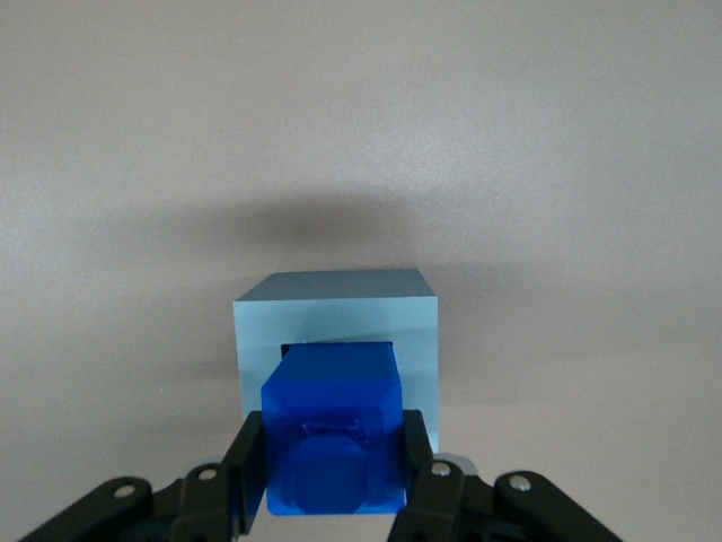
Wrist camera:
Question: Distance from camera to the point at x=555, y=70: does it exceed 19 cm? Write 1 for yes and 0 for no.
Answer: 1

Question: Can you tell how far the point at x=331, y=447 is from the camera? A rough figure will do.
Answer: 12 cm.

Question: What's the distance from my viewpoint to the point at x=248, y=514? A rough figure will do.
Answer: 12 cm.

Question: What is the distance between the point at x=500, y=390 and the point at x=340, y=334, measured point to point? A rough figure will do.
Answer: 14 cm.

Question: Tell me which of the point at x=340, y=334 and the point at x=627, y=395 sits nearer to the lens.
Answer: The point at x=340, y=334.

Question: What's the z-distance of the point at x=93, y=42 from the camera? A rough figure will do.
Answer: 25 cm.

